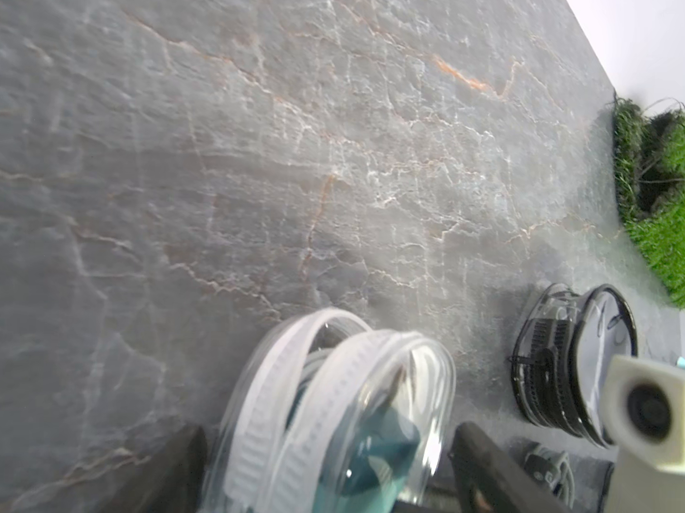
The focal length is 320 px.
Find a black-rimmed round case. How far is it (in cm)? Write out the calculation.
Pixel: (571, 356)
Edge pixels: (553, 427), (592, 289)
Size in pixels = sqrt((592 - 553)^2 + (427 - 289)^2) = 143 px
True size ≈ 8.6 cm
Depth = focal length * true size / size in pixels = 320 * 8.6 / 143 = 19.2 cm
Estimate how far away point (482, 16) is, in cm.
22.1
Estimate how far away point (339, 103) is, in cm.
14.1
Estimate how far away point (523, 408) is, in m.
0.210
